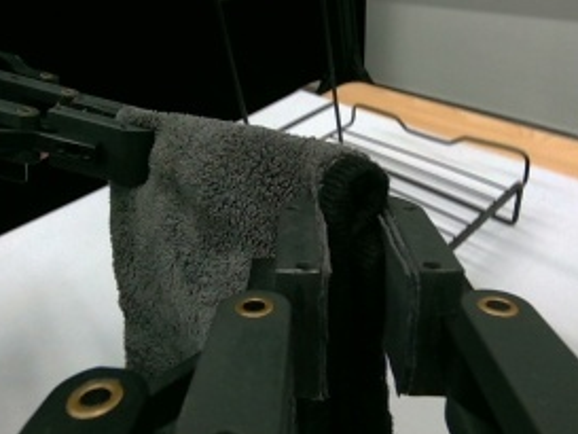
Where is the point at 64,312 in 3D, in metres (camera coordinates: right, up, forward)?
(-0.182, -0.077, 0.381)

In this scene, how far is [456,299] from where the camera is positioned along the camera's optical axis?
0.244ft

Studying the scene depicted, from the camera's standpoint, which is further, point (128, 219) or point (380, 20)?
point (380, 20)

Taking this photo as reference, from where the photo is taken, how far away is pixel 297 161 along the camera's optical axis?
109mm

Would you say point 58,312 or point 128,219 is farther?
point 58,312

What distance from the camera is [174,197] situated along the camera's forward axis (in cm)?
17.1

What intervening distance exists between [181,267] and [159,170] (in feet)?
0.13

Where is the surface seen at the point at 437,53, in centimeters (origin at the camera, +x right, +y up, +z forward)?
(52.9, 58.1, 159.8)

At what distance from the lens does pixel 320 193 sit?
0.10 meters

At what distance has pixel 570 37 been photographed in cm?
124.2

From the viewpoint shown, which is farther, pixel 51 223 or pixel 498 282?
pixel 51 223

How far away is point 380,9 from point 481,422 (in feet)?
6.02

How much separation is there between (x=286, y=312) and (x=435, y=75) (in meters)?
1.75

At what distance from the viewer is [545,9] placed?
1.25 m

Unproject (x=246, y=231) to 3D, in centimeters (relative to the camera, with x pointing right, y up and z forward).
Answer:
(-1.2, -0.4, 13.4)

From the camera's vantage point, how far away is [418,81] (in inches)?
67.53

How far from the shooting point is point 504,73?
4.734 ft

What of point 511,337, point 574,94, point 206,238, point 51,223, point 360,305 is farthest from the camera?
point 574,94

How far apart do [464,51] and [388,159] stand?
4.102 feet

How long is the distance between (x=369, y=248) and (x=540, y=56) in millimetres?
1523

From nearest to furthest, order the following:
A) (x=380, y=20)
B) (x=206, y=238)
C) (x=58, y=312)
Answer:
1. (x=206, y=238)
2. (x=58, y=312)
3. (x=380, y=20)

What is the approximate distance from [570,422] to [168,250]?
14.8cm

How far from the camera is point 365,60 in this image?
1.86m
